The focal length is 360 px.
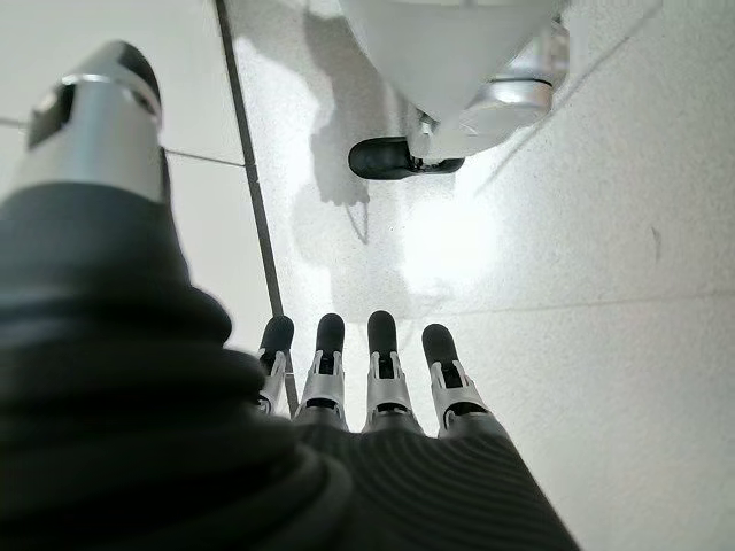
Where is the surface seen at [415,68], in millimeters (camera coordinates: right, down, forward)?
(41, -106, 213)

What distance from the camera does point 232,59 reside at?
577 mm

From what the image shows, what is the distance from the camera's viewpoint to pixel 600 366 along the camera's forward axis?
603 millimetres

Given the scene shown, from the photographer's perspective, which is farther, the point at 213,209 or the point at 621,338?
the point at 621,338

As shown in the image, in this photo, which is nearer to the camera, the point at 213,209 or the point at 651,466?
the point at 213,209

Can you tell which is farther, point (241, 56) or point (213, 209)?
point (241, 56)

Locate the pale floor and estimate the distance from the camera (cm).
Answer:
[597,230], 57.2 cm

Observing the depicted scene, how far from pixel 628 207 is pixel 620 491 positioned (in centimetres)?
47.8

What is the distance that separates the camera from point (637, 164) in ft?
1.81

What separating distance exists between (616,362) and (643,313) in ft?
0.29

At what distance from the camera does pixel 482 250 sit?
596mm

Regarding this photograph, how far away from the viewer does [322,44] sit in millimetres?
584

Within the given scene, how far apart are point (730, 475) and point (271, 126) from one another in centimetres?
95.0

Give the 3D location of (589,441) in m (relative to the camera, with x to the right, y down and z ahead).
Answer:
(0.411, 0.316, 0.621)

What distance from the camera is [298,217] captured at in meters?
0.62

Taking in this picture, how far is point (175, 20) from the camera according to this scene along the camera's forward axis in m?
0.42

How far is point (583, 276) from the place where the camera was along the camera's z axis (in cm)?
58.4

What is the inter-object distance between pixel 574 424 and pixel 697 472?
0.21 metres
